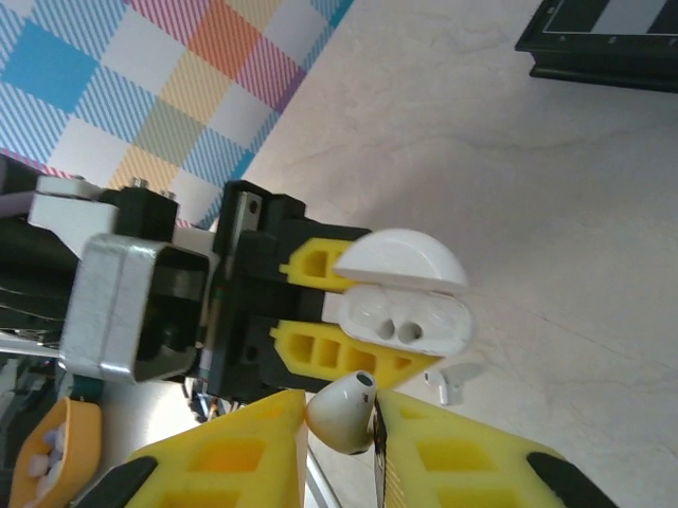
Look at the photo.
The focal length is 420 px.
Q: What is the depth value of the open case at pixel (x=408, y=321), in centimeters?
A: 14.2 centimeters
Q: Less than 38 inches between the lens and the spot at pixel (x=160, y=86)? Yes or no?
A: Yes
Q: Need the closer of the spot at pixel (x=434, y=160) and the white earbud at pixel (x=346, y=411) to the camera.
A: The white earbud at pixel (x=346, y=411)
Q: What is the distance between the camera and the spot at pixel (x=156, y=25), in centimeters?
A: 59.6 centimeters
